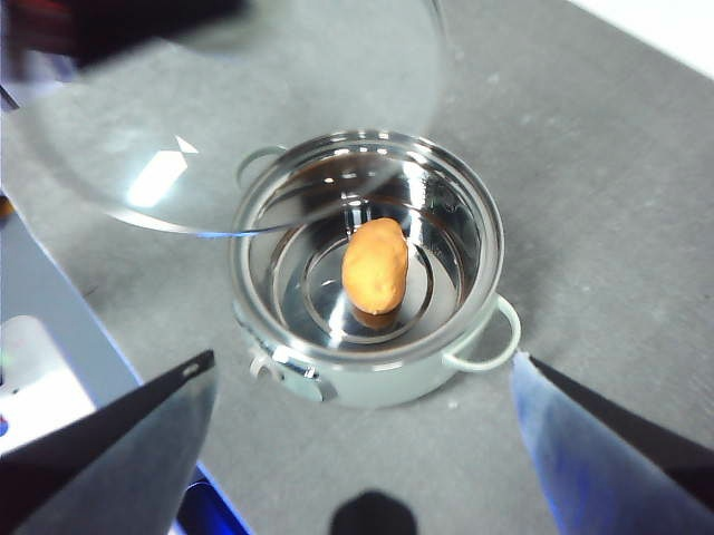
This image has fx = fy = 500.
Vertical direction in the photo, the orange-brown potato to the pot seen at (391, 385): down.
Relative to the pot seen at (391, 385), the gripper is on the left.
